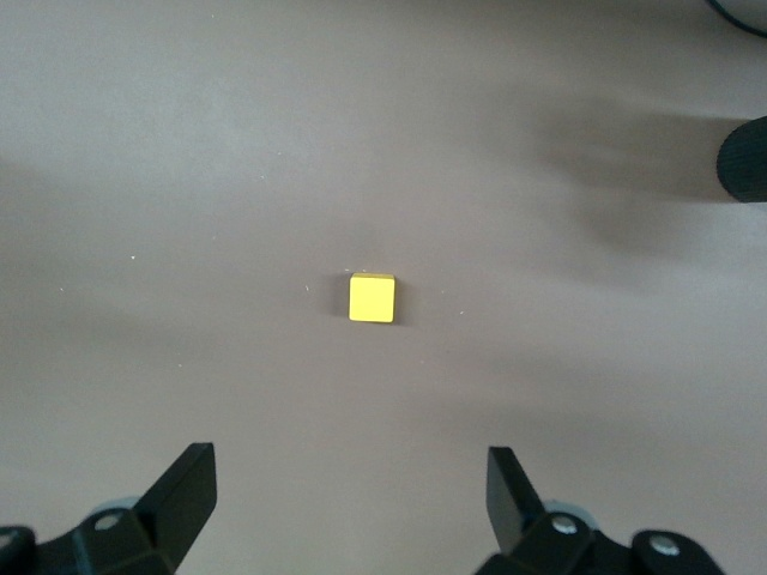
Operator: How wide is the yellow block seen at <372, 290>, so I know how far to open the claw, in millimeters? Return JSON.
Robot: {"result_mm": 49}
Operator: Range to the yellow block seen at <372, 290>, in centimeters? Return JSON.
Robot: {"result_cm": 52.5}
